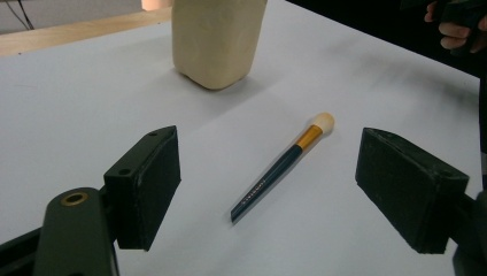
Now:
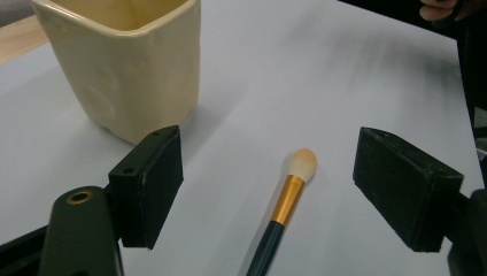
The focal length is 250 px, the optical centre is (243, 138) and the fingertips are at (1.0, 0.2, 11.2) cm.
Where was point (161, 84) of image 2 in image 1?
[234, 38]
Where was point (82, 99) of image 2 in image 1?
[177, 47]
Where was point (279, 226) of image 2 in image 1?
[298, 148]
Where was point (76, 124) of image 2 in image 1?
[162, 71]
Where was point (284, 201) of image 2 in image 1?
[305, 136]
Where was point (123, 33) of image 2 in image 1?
out of view
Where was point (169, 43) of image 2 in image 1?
[246, 10]
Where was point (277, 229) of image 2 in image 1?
[297, 150]
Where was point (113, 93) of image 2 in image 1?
[203, 38]
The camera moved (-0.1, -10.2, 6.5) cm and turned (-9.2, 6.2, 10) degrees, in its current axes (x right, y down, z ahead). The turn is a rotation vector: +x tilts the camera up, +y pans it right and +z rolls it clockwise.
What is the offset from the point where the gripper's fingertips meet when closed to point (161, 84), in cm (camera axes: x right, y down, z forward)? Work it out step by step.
Same point in image 1: (234, 38)
Lens distortion: small
Corrected for the turn = (234, 38) rotated by (9.2, -6.2, -10) degrees = (182, -8)
Shift in y = -8 − 84 = -92 px
Pixels from centre = -8 − 138 = -146 px
Depth = (focal length × move down − pixels from centre × move ahead) / shift = (250 × (-10.2) − (-146) × 6.5) / (-92) = (-2550 − (-949)) / (-92) = -1601 / (-92) = 17.4 cm
Right of the camera = (x − centre x) × depth / focal length = (161 − 243) × 17.4 / 250 = -5.7 cm
Down from the camera = (y − centre y) × depth / focal length = (84 − 138) × 17.4 / 250 = -3.8 cm
Offset = (right, down, depth) − fingertips = (-5.7, -3.8, 17.4) − (1.0, 0.2, 11.2) = (-6.7, -4.0, 6.2) cm
Is that point where the fingertips would close? no
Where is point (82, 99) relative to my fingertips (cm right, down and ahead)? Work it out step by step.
Same point in image 1: (177, 47)
Lens distortion: small
Corrected for the turn = (177, 47) rotated by (9.2, -6.2, -10) degrees = (120, 11)
Shift in y = 11 − 99 = -88 px
Pixels from centre = 11 − 138 = -127 px
Depth = (focal length × move down − pixels from centre × move ahead) / shift = (250 × (-10.2) − (-127) × 6.5) / (-88) = (-2550 − (-825.5)) / (-88) = -1724.5 / (-88) = 19.6 cm
Right of the camera = (x − centre x) × depth / focal length = (82 − 243) × 19.6 / 250 = -12.6 cm
Down from the camera = (y − centre y) × depth / focal length = (99 − 138) × 19.6 / 250 = -3.1 cm
Offset = (right, down, depth) − fingertips = (-12.6, -3.1, 19.6) − (1.0, 0.2, 11.2) = (-13.6, -3.3, 8.4) cm
Is that point where the fingertips would close? no
